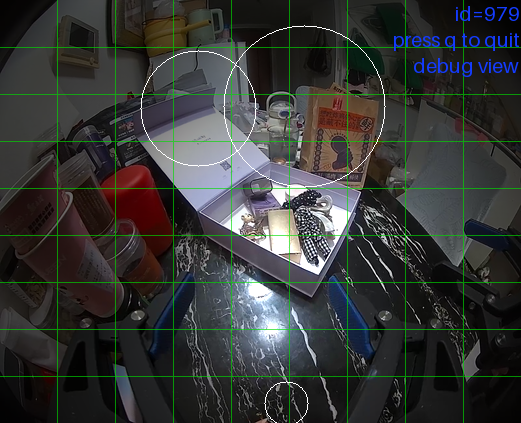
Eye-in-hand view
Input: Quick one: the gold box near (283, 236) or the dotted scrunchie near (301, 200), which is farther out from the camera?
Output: Of the dotted scrunchie near (301, 200) and the gold box near (283, 236), the one with the larger depth is the dotted scrunchie.
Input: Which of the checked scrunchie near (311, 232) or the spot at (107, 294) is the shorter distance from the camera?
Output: Depth-wise, of the checked scrunchie near (311, 232) and the spot at (107, 294), the nearer is the spot at (107, 294).
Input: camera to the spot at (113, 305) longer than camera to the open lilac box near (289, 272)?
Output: no
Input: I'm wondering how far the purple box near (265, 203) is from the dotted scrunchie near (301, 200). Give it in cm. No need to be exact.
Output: From the dotted scrunchie near (301, 200) to the purple box near (265, 203) it is 7 cm.
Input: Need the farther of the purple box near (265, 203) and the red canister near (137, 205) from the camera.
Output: Of the purple box near (265, 203) and the red canister near (137, 205), the one with the larger depth is the purple box.
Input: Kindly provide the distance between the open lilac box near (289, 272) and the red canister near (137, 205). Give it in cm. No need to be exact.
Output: The 3D distance between the open lilac box near (289, 272) and the red canister near (137, 205) comes to 25 cm.
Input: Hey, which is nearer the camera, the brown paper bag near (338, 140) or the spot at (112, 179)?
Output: Of the two, the brown paper bag near (338, 140) and the spot at (112, 179), the one nearest the camera is the spot at (112, 179).
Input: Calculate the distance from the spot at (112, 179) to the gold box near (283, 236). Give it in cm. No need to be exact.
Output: The distance from the spot at (112, 179) to the gold box near (283, 236) is 29 cm.
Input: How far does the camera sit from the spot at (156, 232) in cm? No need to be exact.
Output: The distance from the camera to the spot at (156, 232) is 31 cm.
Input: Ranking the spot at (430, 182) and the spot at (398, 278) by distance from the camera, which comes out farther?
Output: Depth comparison of the spot at (430, 182) and the spot at (398, 278): the farther is the spot at (430, 182).
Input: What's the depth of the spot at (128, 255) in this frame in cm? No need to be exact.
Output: The camera is separated from the spot at (128, 255) by 22 cm.
